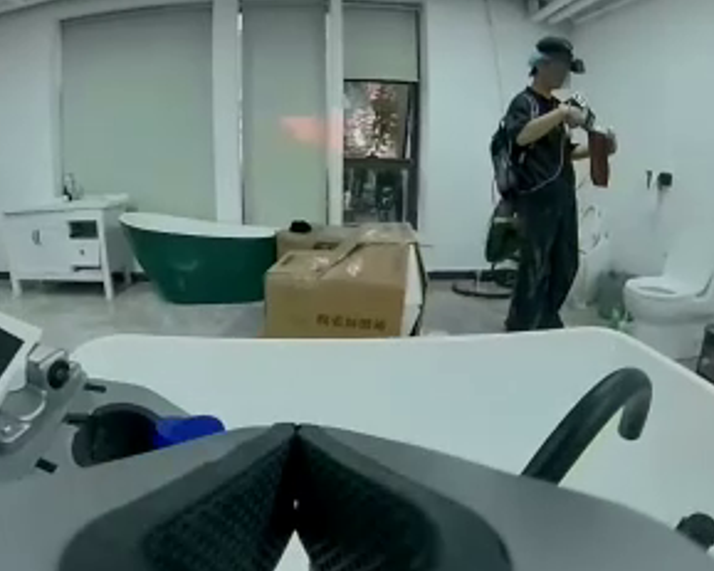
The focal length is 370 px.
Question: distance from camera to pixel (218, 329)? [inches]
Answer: 90.7 in

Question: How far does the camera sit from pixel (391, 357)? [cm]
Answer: 91.0 cm

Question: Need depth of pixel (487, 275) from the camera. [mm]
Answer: 3490 mm

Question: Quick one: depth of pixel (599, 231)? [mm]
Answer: 2715 mm

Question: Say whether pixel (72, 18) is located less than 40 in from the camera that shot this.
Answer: no

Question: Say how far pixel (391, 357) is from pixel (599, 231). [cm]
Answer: 262.4 cm

